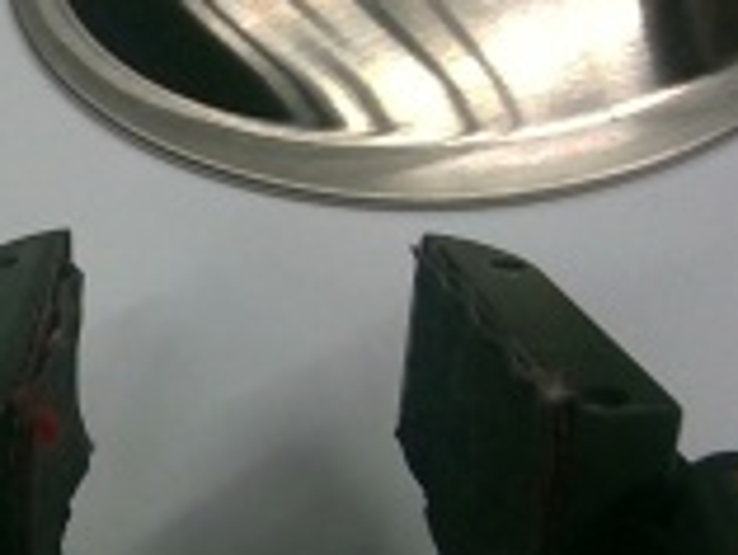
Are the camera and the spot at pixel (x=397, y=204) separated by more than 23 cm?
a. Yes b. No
b
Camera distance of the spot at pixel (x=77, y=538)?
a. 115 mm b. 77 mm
a
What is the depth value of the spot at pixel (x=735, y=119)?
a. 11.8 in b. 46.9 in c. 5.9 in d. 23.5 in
c
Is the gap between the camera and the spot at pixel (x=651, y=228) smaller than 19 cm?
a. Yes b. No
a
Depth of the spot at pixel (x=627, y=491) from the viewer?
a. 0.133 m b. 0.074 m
b
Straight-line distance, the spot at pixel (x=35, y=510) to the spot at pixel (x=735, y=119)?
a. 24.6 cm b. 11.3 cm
b
